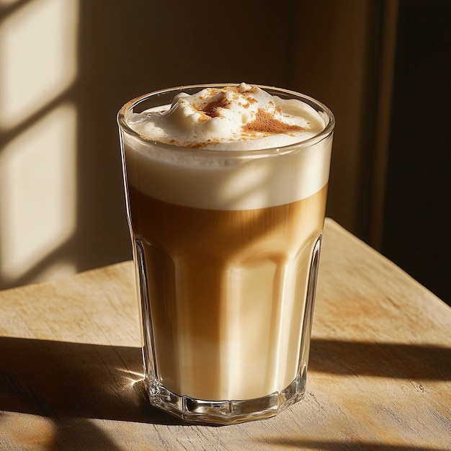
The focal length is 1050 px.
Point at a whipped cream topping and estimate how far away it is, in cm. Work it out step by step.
Location: (229, 120)
Opposite edges: (127, 122), (323, 119)
Size in the image = √((323 - 127)² + (122 - 119)²) = 196 px
True size ≈ 7.7 cm
Distance from the camera = focal length × true size / size in the image = 1050 × 7.7 / 196 = 41.2 cm
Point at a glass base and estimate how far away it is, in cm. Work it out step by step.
Location: (225, 406)
Opposite edges: (153, 405), (303, 396)
Size in the image = √((303 - 153)² + (405 - 396)²) = 150 px
True size ≈ 6.3 cm
Distance from the camera = focal length × true size / size in the image = 1050 × 6.3 / 150 = 44.1 cm
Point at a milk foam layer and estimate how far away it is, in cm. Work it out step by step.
Location: (228, 167)
Opposite edges: (124, 150), (331, 148)
Size in the image = √((331 - 124)² + (150 - 148)²) = 207 px
True size ≈ 7.9 cm
Distance from the camera = focal length × true size / size in the image = 1050 × 7.9 / 207 = 40.1 cm
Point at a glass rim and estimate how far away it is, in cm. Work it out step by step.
Location: (230, 152)
Opposite edges: (116, 117), (334, 126)
Size in the image = √((334 - 116)² + (126 - 117)²) = 218 px
True size ≈ 8.4 cm
Distance from the camera = focal length × true size / size in the image = 1050 × 8.4 / 218 = 40.5 cm
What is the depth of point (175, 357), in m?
0.43
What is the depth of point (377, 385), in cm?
45.2
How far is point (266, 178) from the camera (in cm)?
39.3
